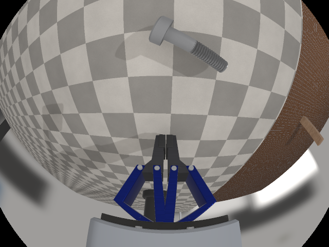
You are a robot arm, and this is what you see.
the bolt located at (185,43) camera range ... 64 millimetres
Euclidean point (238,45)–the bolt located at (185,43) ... 55 millimetres
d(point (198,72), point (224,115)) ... 60 millimetres
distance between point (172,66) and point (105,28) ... 71 millimetres
